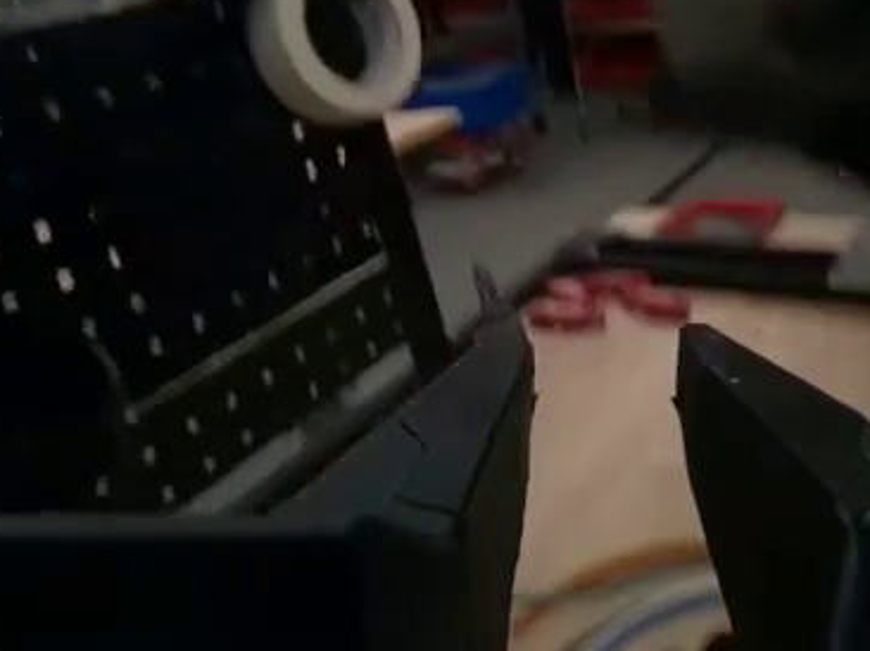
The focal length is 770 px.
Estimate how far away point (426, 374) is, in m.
0.695
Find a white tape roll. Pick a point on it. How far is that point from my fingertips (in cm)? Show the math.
Where the fingertips would meet: pixel (611, 364), depth ≈ 11.0 cm
White tape roll: pixel (336, 100), depth ≈ 51.7 cm
Forward = object depth − fingertip depth = 51.7 − 11.0 = 40.7 cm
Right of the fingertips ≈ -14.7 cm
Down from the fingertips ≈ -10.6 cm
Total distance = √(forward² + right² + down²) = √(40.7² + (-14.7)² + (-10.6)²) = 44.6 cm
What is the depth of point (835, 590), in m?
0.066
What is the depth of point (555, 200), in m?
3.375
